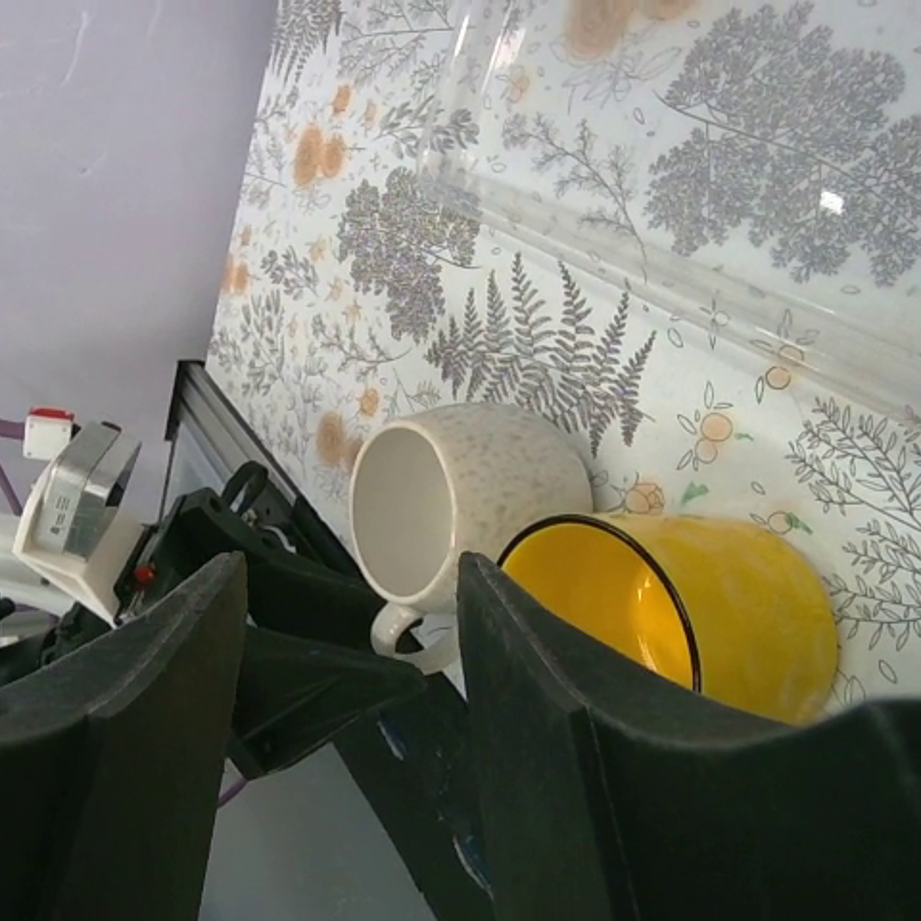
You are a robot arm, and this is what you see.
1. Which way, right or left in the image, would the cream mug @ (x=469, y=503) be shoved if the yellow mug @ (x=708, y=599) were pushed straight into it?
Left
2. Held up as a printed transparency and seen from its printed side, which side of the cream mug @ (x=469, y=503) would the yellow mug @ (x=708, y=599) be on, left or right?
Right
